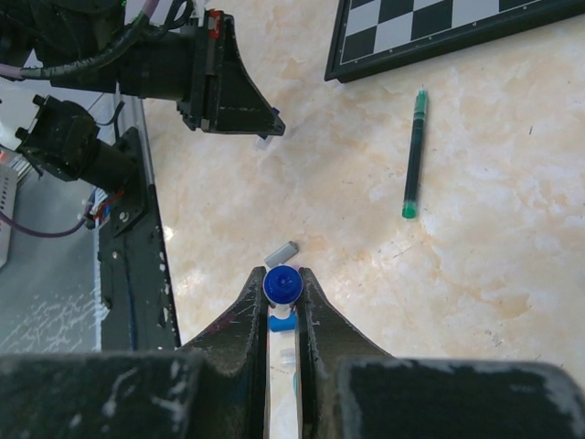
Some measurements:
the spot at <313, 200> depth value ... 37.1 centimeters
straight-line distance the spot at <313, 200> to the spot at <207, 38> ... 16.3 centimeters
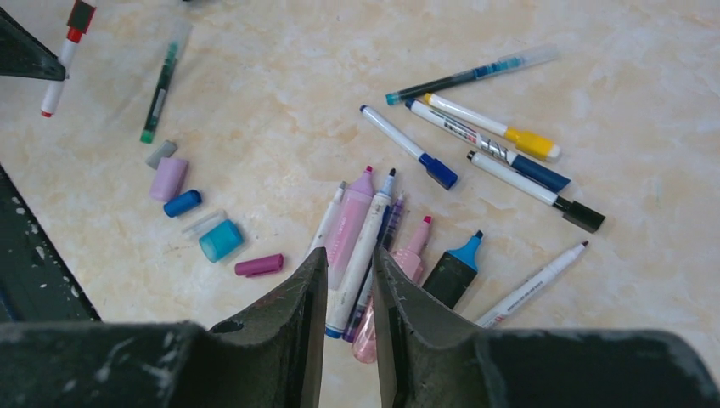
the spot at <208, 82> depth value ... 37.7 centimeters
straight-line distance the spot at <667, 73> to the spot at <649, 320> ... 18.5 centimeters
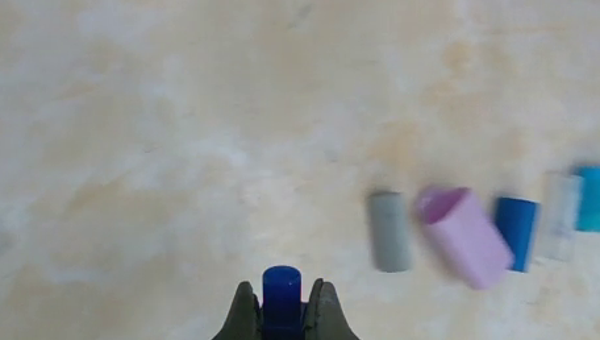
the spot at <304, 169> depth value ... 21.2 centimeters
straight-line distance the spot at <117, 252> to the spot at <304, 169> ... 7.3 centimeters
